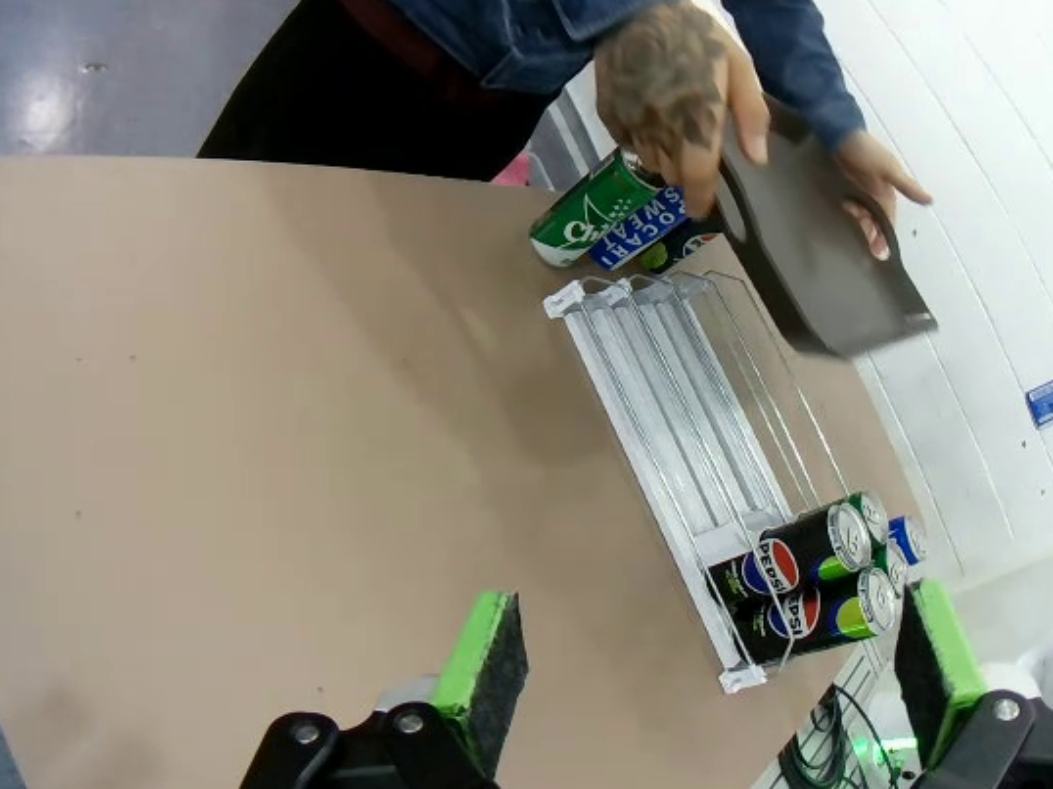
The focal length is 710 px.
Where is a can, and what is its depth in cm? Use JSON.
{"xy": [617, 186], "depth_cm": 56.7}
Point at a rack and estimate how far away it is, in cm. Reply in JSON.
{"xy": [721, 437], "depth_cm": 71.7}
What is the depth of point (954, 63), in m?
1.662
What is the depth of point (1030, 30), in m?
1.505
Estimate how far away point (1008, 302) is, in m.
1.702
